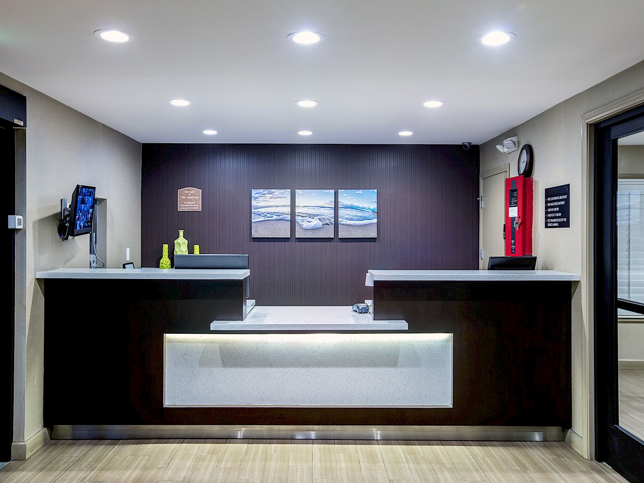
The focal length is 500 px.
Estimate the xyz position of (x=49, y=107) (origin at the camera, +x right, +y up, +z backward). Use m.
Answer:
(-2.05, 1.01, -3.68)

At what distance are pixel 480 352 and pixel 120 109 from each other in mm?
3475

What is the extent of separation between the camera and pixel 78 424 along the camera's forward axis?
366cm

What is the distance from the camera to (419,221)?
231 inches

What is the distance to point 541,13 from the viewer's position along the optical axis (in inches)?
91.5

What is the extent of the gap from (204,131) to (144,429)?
2880 millimetres

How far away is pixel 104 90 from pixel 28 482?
8.66 ft

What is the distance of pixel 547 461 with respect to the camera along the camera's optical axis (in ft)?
11.3

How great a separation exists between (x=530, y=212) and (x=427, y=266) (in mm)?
1651

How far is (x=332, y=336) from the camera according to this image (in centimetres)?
374

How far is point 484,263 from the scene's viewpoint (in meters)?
5.73

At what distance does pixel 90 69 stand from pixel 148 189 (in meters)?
2.79

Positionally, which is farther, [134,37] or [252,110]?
[252,110]

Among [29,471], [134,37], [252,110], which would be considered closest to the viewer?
[134,37]

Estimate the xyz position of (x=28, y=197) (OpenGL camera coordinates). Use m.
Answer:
(-2.04, 0.30, -3.39)

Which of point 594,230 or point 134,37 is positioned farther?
point 594,230

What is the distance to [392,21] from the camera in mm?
2403

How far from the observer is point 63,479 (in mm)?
3069

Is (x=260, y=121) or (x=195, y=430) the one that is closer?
(x=195, y=430)

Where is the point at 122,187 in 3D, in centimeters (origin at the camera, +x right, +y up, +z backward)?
(-210, 56, -516)

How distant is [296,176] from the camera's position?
581 centimetres

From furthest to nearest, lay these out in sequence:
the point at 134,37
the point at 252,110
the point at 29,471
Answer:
the point at 252,110 > the point at 29,471 > the point at 134,37

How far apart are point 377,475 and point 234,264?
5.70ft
